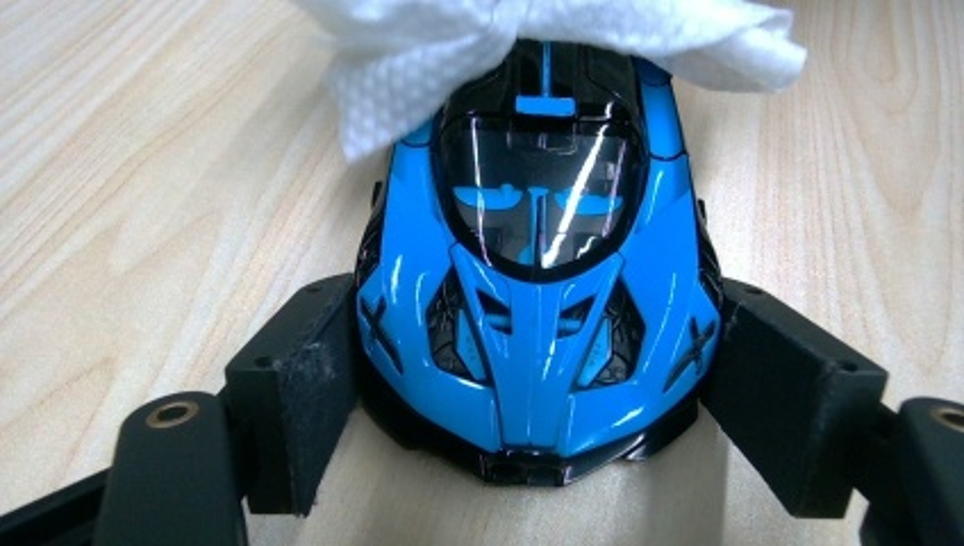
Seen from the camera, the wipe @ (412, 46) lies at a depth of 85 millimetres.
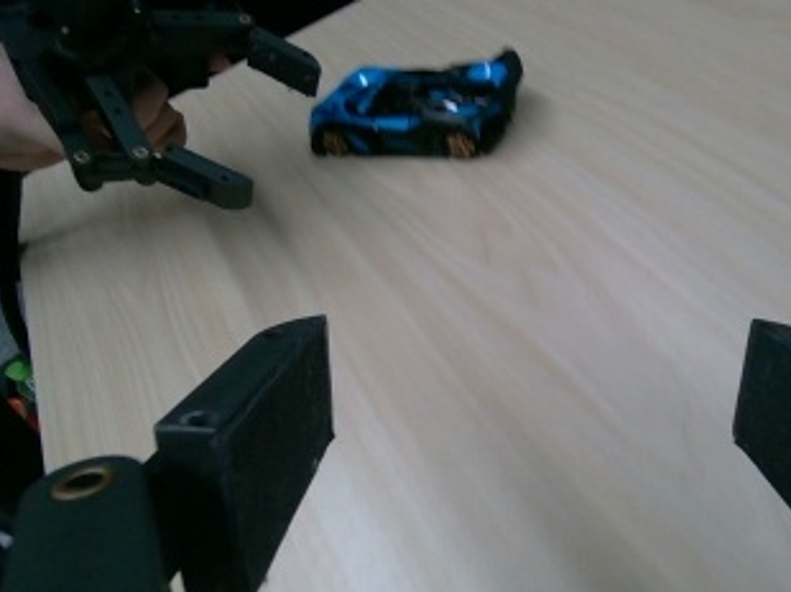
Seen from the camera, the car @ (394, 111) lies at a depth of 336 millimetres.
